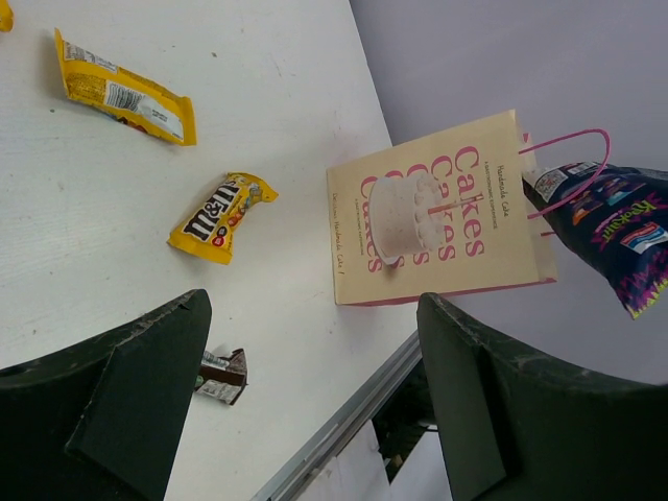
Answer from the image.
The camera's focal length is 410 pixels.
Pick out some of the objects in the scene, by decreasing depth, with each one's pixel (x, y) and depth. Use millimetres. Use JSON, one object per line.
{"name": "beige paper gift bag", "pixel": [491, 243], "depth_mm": 467}
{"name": "yellow candy packet", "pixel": [208, 233], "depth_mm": 411}
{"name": "brown candy wrapper", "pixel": [223, 379], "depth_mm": 395}
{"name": "yellow candy packet", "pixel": [139, 102], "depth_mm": 378}
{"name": "dark purple snack bag", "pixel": [618, 225], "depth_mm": 344}

